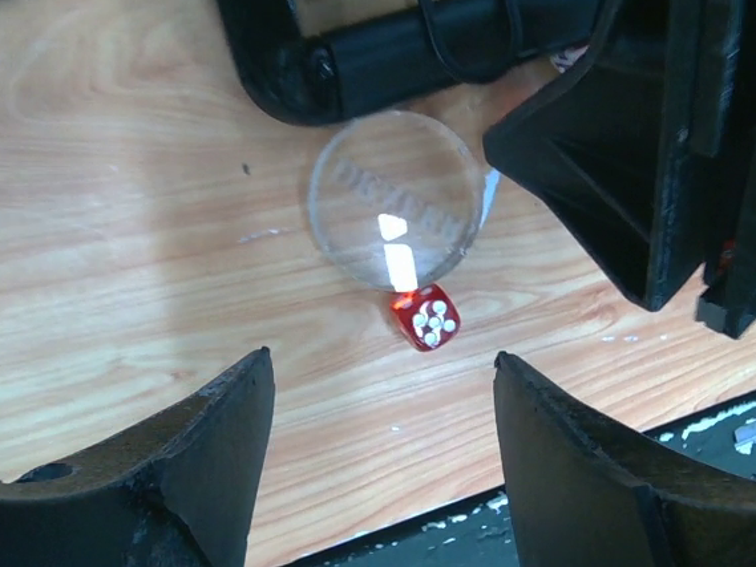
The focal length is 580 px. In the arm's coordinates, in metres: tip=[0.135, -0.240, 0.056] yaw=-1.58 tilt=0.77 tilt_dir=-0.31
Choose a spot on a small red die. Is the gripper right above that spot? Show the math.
Small red die: at (423, 307)
Spot straight below the gripper: (342, 327)
Error right in the image: about 0.025 m
Error up in the image: about 0.007 m
Image right, in the arm's axes = (cos(yaw), sin(yaw)) = (cos(-1.58), sin(-1.58)) = (-0.009, -1.000)
Image up, in the arm's axes = (-sin(yaw), cos(yaw)) = (1.000, -0.009)
Move = error right * image right + error up * image up = 0.025 * (-0.009, -1.000) + 0.007 * (1.000, -0.009) = (0.007, -0.025) m
Goal = tip + move = (0.135, -0.240) + (0.007, -0.025) = (0.142, -0.265) m
Distance to move = sqrt(0.007^2 + (-0.025)^2) = 0.026 m
Lined up (within 0.02 m)? 0.026 >= 0.02, so no
